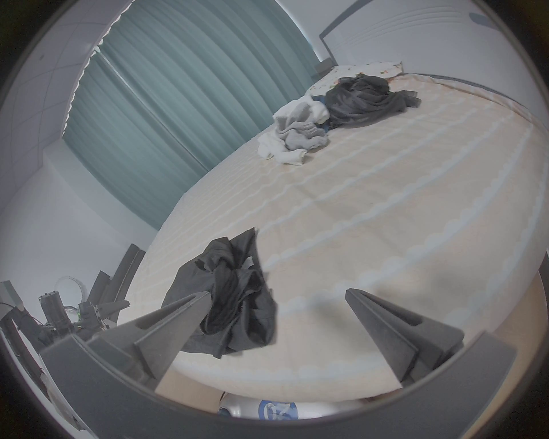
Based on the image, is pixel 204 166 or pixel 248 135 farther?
pixel 204 166

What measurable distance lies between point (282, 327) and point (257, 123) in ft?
5.489

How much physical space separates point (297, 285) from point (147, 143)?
7.119 feet

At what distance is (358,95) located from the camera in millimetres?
263

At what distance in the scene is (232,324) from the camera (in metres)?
0.168

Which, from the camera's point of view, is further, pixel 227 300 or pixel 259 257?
pixel 259 257

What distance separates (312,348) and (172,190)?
228.8 centimetres

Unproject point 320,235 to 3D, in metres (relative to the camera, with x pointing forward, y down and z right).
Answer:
(0.201, 0.022, 0.065)

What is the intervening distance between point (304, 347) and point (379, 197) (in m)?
0.207

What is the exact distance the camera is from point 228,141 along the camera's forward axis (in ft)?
4.828

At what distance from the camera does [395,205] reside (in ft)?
0.517

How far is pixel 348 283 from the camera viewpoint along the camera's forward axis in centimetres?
14.0

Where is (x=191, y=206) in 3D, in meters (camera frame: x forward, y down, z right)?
(0.831, -0.083, -0.505)

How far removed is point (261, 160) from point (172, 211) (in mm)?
1130

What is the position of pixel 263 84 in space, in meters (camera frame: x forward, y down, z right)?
(1.116, -1.305, -0.103)

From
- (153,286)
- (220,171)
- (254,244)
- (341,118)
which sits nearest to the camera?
(254,244)

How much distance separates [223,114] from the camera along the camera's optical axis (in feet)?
4.174

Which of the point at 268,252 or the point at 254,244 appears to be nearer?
the point at 268,252

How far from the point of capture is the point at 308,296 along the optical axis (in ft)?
0.516

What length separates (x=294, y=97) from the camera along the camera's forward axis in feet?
4.082

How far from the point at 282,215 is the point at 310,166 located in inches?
5.76

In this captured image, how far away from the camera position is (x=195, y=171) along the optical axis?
5.450ft

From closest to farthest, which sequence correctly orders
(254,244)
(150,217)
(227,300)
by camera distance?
(227,300)
(254,244)
(150,217)
